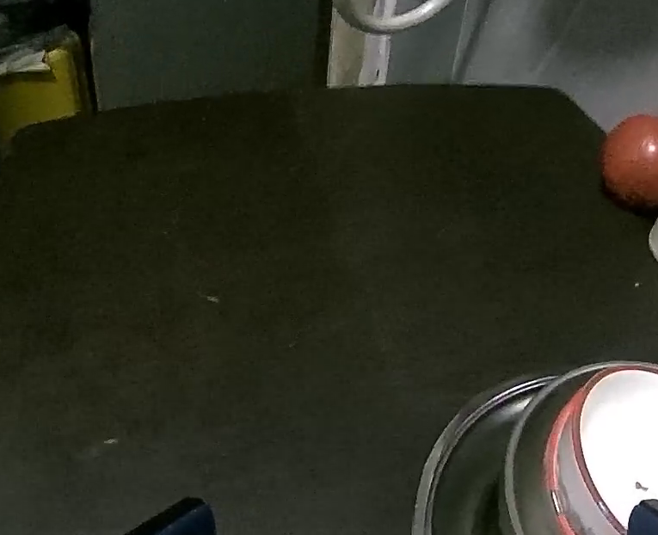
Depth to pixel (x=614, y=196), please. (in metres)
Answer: 0.430 m
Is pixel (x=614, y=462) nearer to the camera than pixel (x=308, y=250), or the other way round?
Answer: pixel (x=614, y=462)
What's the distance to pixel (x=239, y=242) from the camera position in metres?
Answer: 0.375 m
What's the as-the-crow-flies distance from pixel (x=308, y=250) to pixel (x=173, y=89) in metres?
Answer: 0.869 m
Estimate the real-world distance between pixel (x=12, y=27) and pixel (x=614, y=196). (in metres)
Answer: 1.487 m
